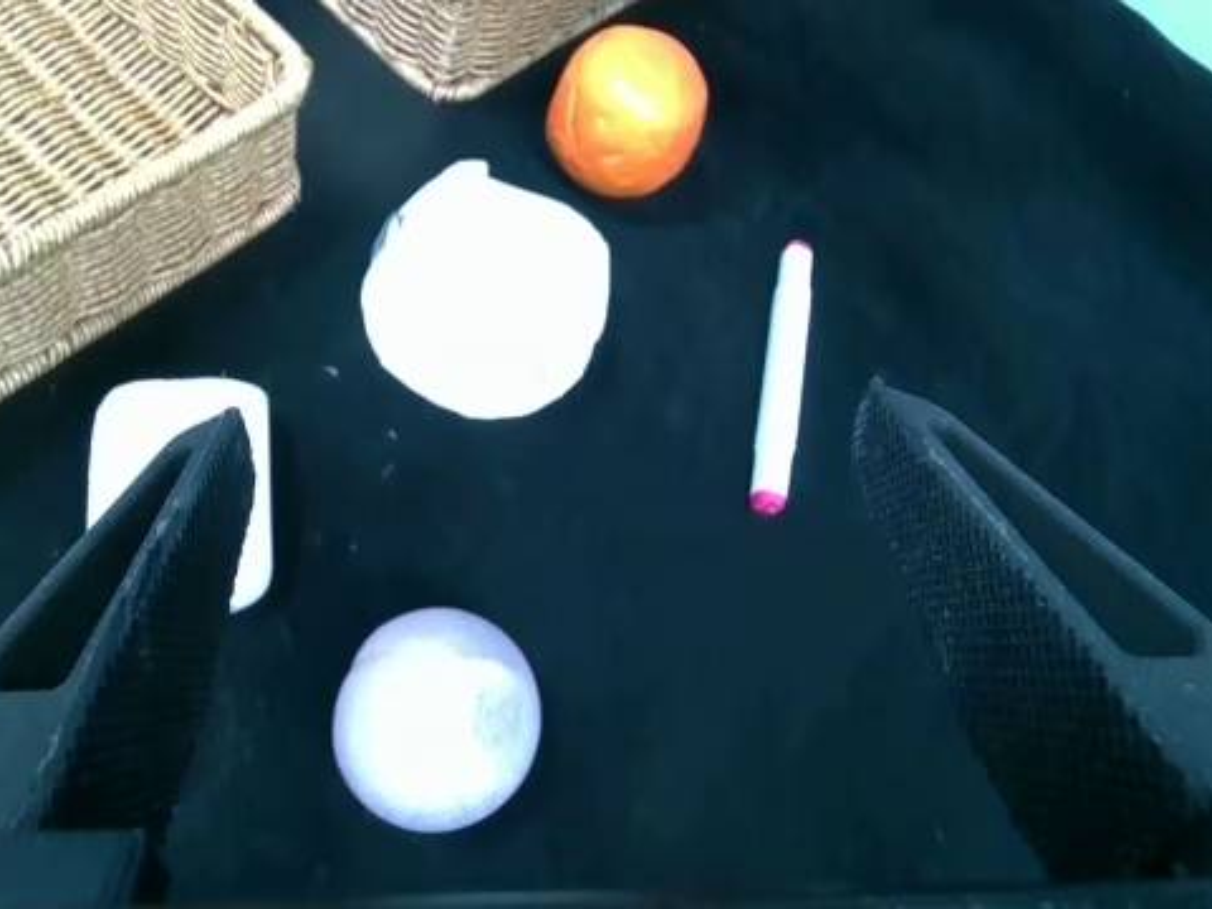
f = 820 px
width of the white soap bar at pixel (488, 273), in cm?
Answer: 10.0 centimetres.
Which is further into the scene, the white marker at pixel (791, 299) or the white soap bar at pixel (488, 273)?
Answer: The white marker.
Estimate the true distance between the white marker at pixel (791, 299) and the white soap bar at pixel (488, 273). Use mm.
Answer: 161 millimetres.
